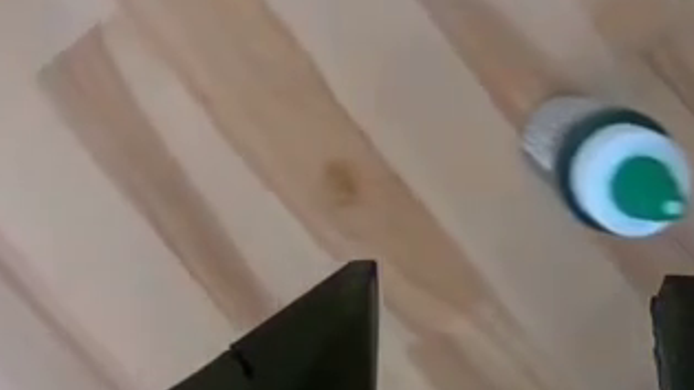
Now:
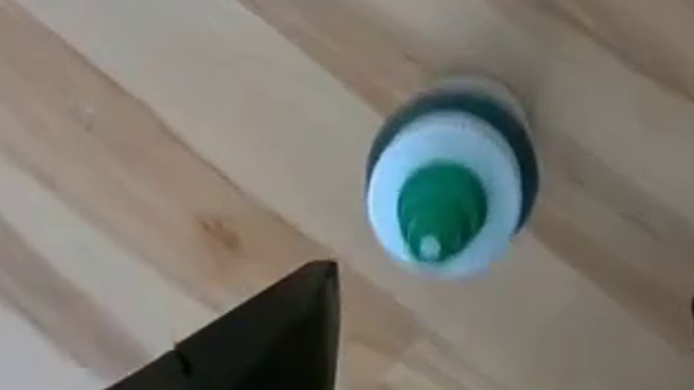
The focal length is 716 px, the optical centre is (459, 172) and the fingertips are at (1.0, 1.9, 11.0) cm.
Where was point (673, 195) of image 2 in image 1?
out of view
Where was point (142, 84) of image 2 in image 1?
[312, 39]
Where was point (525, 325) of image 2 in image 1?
[568, 303]
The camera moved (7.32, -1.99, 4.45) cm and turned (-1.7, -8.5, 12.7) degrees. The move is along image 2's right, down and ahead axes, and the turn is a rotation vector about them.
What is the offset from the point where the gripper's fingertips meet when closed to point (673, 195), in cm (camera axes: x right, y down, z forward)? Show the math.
In image 1: out of view, so can't triangulate
Depth: about 22.0 cm
Right of the camera = (x - centre x) * depth / focal length = (673 - 459) * 22.0 / 716 = 6.6 cm
Down from the camera = (y - centre y) * depth / focal length = (195 - 172) * 22.0 / 716 = 0.7 cm
From the fingertips = (right, down, depth) - fingertips = (6.6, 0.7, 22.0) - (1.0, 1.9, 11.0) = (5.6, -1.2, 11.0) cm
If I closed now, would that point be between the fingertips? no
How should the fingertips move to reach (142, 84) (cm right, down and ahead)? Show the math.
In image 1: (312, 39)
Lens distortion: small
With the camera's turn undone = (312, 39) rotated by (1.7, 8.5, -12.7) degrees = (392, 44)
Shift in x = 392 - 142 = 250 px
Pixels from centre = 392 - 459 = -67 px
Depth = (focal length * move right - pixels from centre * move ahead) / shift = (716 * 7.32 - (-67) * 4.45) / 250 = (5241.12 - (-298.15)) / 250 = 5539.27 / 250 = 22.2 cm
Right of the camera = (x - centre x) * depth / focal length = (142 - 459) * 22.2 / 716 = -9.8 cm
Down from the camera = (y - centre y) * depth / focal length = (84 - 172) * 22.2 / 716 = -2.7 cm
From the fingertips = (right, down, depth) - fingertips = (-9.8, -2.7, 22.2) - (1.0, 1.9, 11.0) = (-10.8, -4.6, 11.2) cm
If I closed now, would that point be between the fingertips? no
